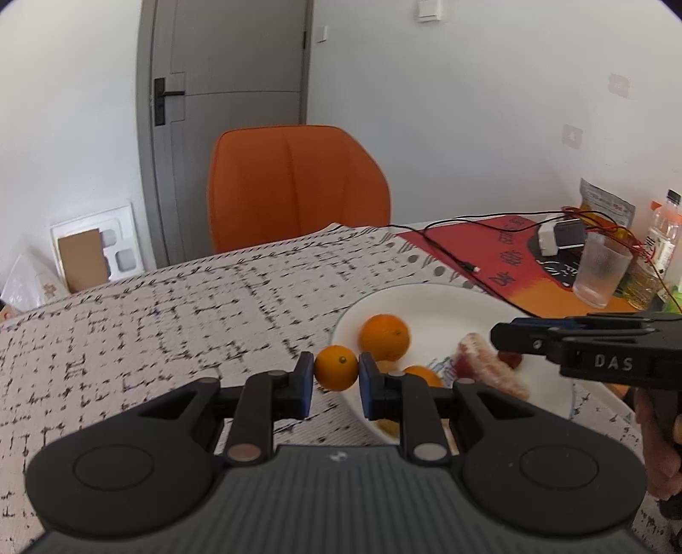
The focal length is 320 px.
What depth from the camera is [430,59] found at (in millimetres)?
834

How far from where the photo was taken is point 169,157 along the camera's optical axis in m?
1.27

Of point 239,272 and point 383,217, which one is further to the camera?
point 383,217

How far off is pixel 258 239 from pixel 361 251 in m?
0.29

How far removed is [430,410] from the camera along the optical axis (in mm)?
78

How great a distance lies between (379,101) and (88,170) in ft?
4.39

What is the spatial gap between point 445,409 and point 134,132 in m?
1.60

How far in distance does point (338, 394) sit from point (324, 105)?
152.3cm

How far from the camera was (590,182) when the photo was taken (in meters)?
0.56

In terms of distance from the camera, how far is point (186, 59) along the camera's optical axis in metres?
1.07

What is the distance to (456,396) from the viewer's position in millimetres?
90

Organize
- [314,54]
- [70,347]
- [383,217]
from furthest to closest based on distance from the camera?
[314,54] > [383,217] > [70,347]

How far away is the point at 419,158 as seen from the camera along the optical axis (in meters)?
1.03

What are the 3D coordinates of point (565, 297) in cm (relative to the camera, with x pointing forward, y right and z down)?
(39.9, 35.2, 2.0)

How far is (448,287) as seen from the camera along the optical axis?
31.2 cm

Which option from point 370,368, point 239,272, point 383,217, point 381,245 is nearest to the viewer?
point 370,368

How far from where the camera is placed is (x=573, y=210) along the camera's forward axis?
22.00 inches

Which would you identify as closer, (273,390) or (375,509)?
(375,509)

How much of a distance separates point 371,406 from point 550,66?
2.983 feet

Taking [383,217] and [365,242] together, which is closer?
[365,242]

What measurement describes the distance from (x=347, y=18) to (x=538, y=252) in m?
1.31

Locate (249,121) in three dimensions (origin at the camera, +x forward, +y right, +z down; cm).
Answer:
(140.5, -44.9, -82.3)

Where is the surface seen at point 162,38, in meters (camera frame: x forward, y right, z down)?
(0.944, -0.800, -1.121)
